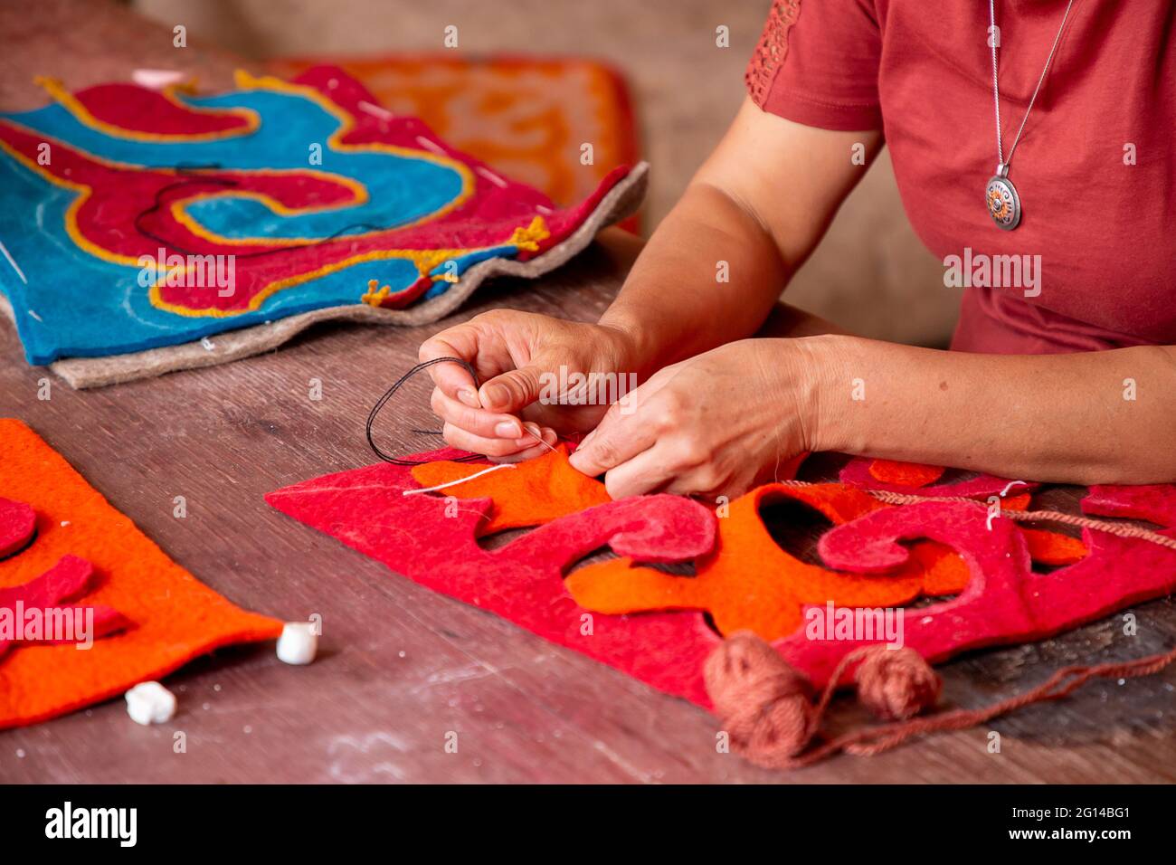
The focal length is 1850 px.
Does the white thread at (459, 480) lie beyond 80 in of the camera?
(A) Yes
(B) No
(B)
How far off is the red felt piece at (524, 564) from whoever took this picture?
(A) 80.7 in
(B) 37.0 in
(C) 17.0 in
(B)
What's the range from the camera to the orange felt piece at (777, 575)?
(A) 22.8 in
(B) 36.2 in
(B)
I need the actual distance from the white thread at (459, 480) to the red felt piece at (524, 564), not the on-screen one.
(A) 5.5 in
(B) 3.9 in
(B)
